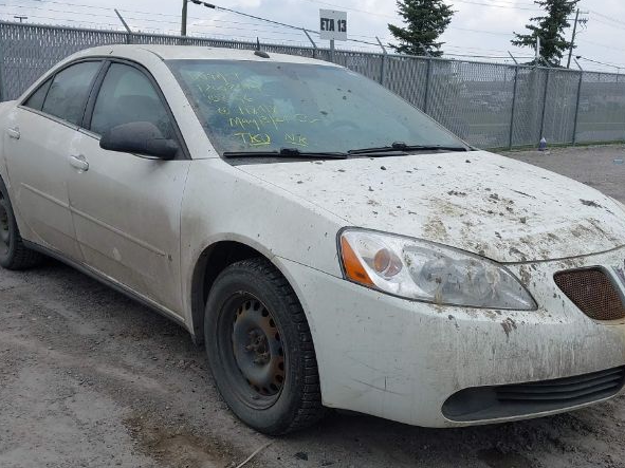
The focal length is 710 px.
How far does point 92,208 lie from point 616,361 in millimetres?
2708

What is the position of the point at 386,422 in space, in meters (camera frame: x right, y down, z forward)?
(0.33, 0.83, 3.12)

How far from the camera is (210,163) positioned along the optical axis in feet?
10.6

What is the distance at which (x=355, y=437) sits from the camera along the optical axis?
2.99m

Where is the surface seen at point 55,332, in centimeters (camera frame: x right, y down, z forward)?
(-149, 57, 413)

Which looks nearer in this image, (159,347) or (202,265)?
(202,265)

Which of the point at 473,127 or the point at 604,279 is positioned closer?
the point at 604,279

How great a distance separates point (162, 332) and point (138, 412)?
3.26 ft

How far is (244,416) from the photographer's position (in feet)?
9.92

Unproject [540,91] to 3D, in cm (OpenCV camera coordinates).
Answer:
(632, -394, 1981)

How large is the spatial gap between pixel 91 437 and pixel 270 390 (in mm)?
767

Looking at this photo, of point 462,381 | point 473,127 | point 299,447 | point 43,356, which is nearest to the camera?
point 462,381

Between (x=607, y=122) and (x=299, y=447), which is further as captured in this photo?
(x=607, y=122)

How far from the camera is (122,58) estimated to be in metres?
4.08

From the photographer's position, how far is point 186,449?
2.88 metres

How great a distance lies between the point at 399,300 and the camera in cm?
246

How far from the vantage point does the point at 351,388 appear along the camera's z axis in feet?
8.49

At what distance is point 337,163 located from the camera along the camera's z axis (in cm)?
330

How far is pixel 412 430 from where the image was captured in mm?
3069

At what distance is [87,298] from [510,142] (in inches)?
632

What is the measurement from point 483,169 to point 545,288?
1.11m

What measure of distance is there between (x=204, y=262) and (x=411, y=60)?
13180mm

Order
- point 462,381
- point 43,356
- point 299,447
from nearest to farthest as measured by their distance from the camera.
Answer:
point 462,381 < point 299,447 < point 43,356
